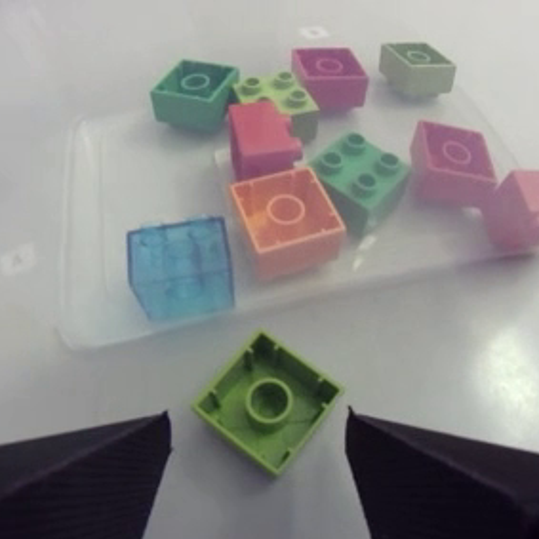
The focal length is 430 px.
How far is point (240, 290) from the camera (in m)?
0.158
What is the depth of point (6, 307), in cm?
15.7
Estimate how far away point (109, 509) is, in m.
0.070
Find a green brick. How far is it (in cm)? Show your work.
Location: (267, 399)
Endpoints: (225, 367), (312, 435)
Span in pixels = sqrt((312 - 225)^2 + (435 - 367)^2) = 110 px
True span ≈ 3.3 cm
Distance = focal length * true span / span in pixels = 430 * 3.3 / 110 = 12.9 cm
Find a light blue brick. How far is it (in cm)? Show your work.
Location: (179, 258)
Endpoints: (128, 277), (230, 262)
Span in pixels = sqrt((230 - 128)^2 + (277 - 262)^2) = 103 px
True span ≈ 3.1 cm
Distance = focal length * true span / span in pixels = 430 * 3.1 / 103 = 12.9 cm
